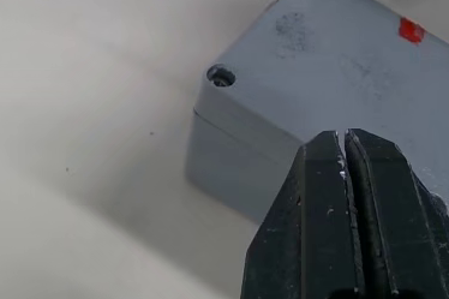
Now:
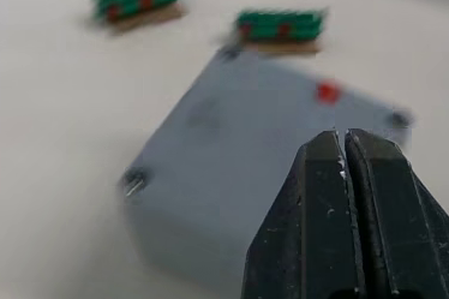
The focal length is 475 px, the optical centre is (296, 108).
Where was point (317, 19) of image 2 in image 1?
moved
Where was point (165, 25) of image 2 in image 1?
out of view
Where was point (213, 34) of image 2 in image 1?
out of view
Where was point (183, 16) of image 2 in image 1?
out of view
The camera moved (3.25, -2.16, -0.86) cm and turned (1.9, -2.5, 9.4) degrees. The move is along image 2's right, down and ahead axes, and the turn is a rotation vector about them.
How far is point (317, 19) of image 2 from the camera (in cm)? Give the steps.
Same point in image 1: it moved, so can't triangulate
Depth ≈ 25.0 cm
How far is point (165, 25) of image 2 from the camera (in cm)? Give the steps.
Same point in image 1: out of view, so can't triangulate
Depth ≈ 26.2 cm
